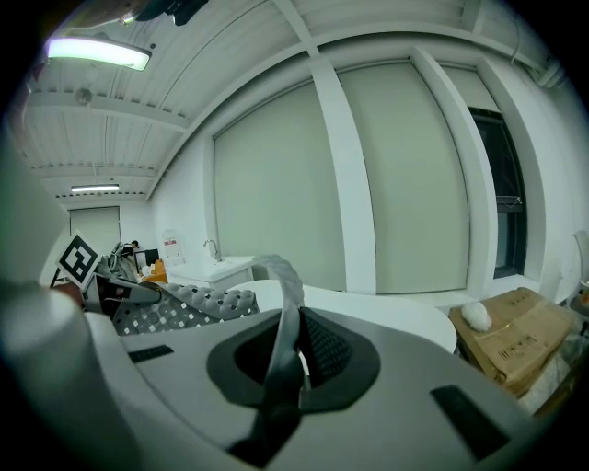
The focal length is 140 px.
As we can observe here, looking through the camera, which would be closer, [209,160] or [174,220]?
[209,160]

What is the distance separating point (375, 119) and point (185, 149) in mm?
2797

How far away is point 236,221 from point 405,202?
1717 mm

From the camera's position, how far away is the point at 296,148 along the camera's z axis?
117.4cm

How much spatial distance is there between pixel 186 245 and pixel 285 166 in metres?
2.050

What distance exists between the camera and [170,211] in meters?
2.164

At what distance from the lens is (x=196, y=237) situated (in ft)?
5.839

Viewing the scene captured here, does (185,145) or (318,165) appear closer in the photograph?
(318,165)

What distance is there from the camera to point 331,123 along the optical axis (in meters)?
0.876

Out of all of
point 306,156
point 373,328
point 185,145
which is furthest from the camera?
point 185,145

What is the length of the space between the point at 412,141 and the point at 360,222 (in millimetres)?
816

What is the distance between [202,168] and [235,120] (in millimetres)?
794

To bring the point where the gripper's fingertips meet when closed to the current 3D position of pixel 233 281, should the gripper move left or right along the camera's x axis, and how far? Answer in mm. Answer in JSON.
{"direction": "left", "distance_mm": 534}

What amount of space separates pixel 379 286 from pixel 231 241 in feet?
5.558

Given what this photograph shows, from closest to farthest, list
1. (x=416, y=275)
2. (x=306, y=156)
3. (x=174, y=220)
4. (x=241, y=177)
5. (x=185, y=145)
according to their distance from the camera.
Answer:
(x=416, y=275)
(x=306, y=156)
(x=241, y=177)
(x=185, y=145)
(x=174, y=220)

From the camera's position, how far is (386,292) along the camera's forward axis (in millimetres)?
990

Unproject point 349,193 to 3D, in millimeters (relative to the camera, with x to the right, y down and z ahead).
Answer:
(360, -300, 896)

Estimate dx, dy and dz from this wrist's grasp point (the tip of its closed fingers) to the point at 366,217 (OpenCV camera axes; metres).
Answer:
(0.474, -0.185, 0.758)

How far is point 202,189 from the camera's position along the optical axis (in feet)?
5.239

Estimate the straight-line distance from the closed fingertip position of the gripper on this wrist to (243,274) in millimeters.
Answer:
1244

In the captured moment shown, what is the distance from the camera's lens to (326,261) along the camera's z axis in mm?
1198

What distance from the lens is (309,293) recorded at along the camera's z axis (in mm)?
1045

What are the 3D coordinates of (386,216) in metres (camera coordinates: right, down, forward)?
(0.680, -0.156, 0.934)

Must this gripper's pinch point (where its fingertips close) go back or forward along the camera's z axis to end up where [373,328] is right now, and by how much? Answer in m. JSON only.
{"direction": "back", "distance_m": 0.040}

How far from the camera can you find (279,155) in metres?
1.259

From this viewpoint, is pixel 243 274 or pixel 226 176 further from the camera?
pixel 226 176

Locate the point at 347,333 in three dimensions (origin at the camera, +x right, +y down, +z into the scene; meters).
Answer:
(0.028, 0.053, 0.065)
